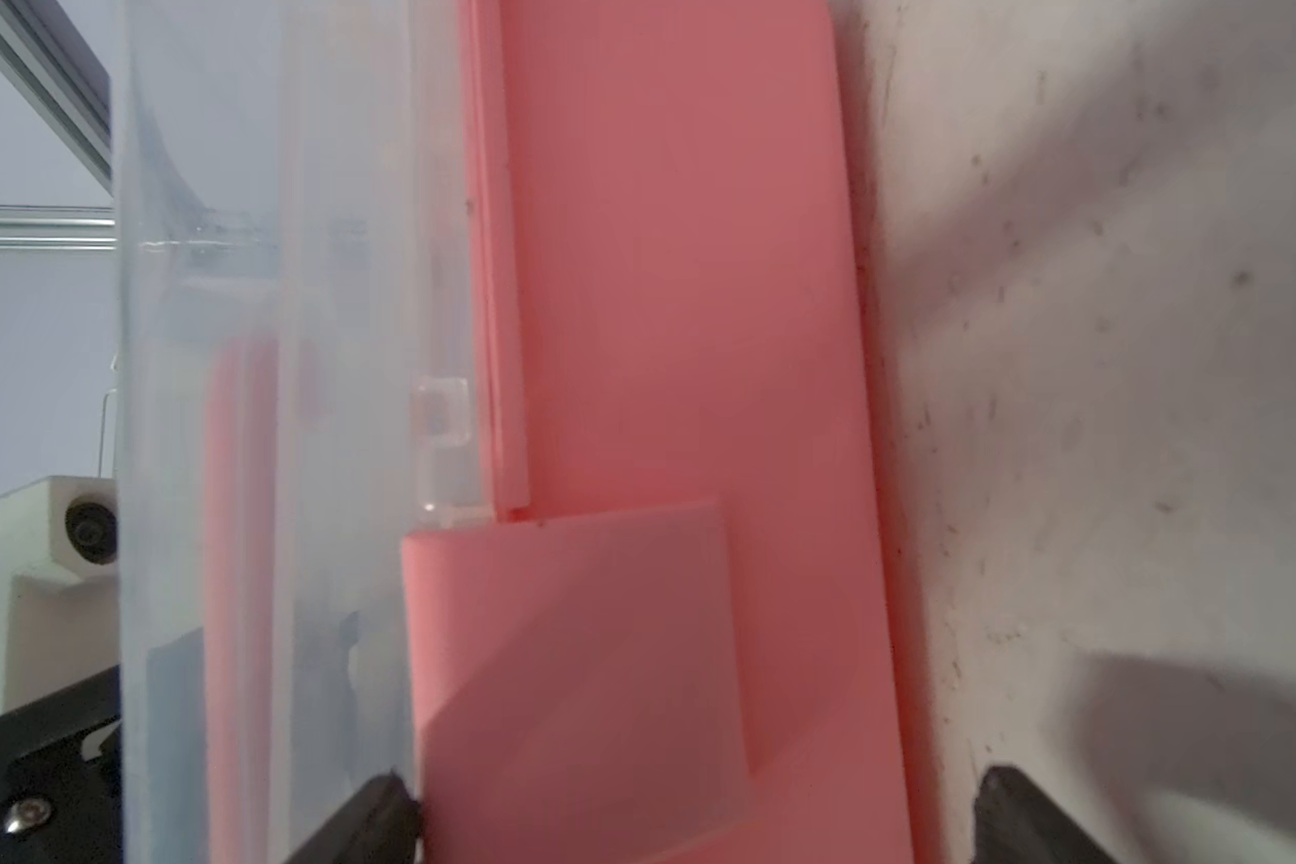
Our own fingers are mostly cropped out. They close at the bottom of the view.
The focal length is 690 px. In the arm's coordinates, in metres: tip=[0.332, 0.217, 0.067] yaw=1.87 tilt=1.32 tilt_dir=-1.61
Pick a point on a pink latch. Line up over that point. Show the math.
Pink latch: pixel (580, 694)
Where the gripper would land: (1024, 747)
Error right in the picture ≈ -0.009 m
Error up in the picture ≈ 0.013 m
Picture right, in the arm's axes = (cos(yaw), sin(yaw)) = (cos(1.87), sin(1.87)) = (-0.295, 0.956)
Picture up, in the arm's axes = (-sin(yaw), cos(yaw)) = (-0.956, -0.295)
Move = error right × picture right + error up × picture up = -0.009 × (-0.295, 0.956) + 0.013 × (-0.956, -0.295) = (-0.010, -0.012) m
Target = tip + move = (0.332, 0.217) + (-0.010, -0.012) = (0.322, 0.205) m
Distance to move = √((-0.010)² + (-0.012)²) = 0.016 m
Lined up already (within 0.02 m)? 0.016 < 0.02, so yes
